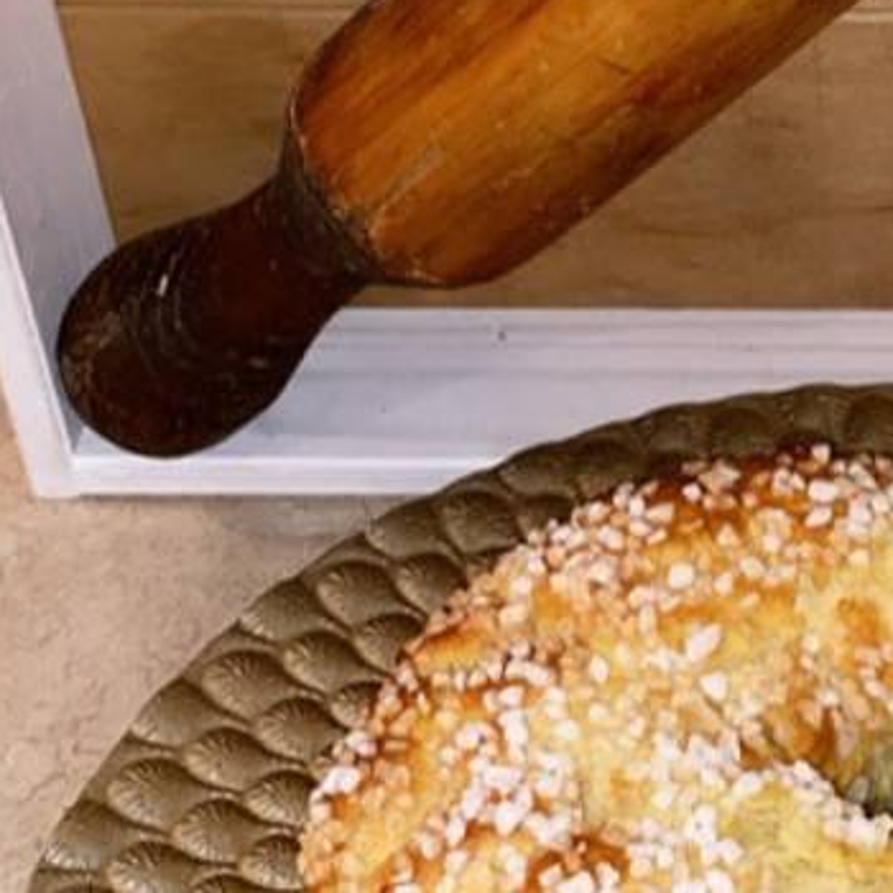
Jaw opening for the rolling pin handle in inches? About 1.8 inches.
Give me a length estimate for the rolling pin handle. Measure in inches. Best guess, 2.8 inches.
Estimate how far from the lens the ring-shaped brioche is. Measure in inches. Close to 31.4 inches.
What's the distance to the rolling pin handle from the camera position in inches? It's roughly 35.3 inches from the lens.
Next, the distance between the ring-shaped brioche located at [853, 708] and the rolling pin handle located at [205, 320]. Measure in inches. Looks like 7.4 inches.
